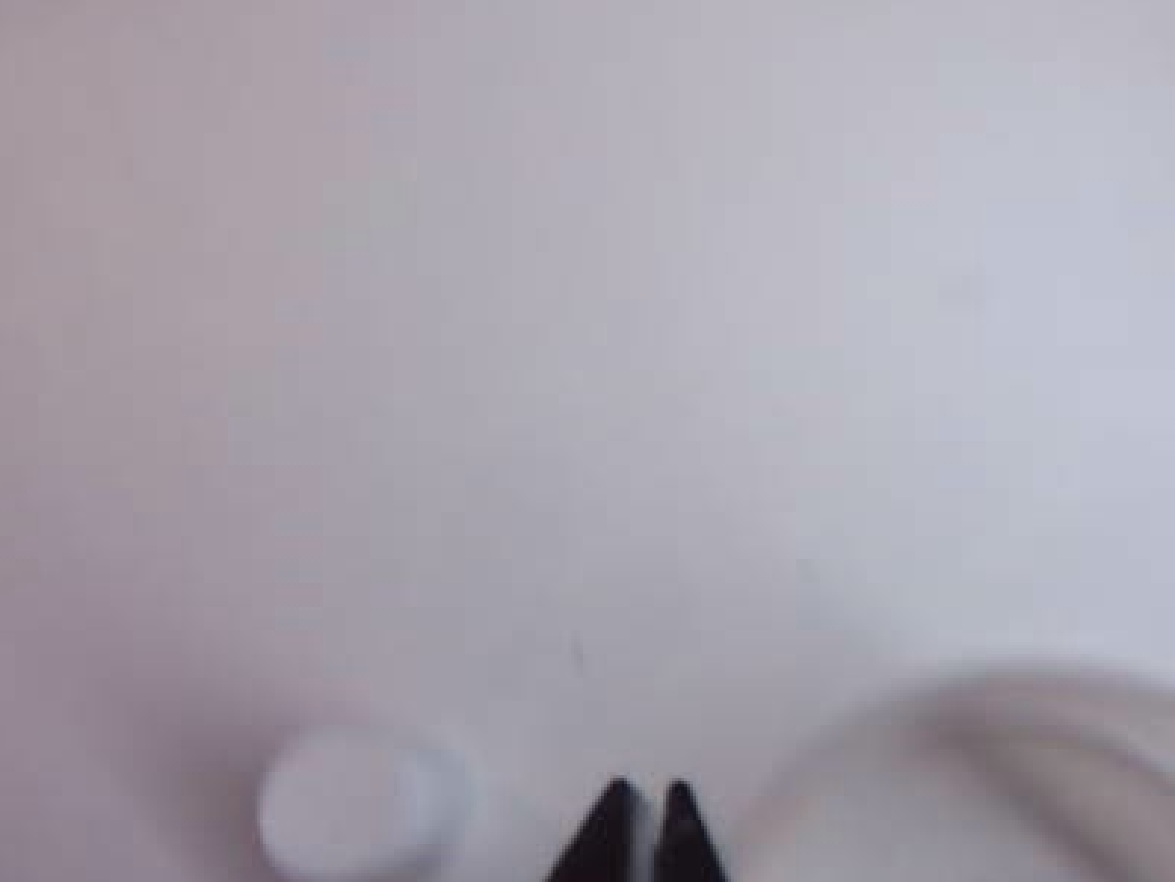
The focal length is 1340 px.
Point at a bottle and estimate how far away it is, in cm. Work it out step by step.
Pixel: (356, 809)
Edge pixels: (256, 812), (469, 812)
Size in pixels = 469 − 256 = 213 px
Actual size ≈ 5.4 cm
Depth = focal length × actual size / size in pixels = 1340 × 5.4 / 213 = 34.0 cm
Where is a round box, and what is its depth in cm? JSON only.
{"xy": [1105, 839], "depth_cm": 33.7}
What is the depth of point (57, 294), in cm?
41.2
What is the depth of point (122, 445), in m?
0.392
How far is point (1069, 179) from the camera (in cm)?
41.0
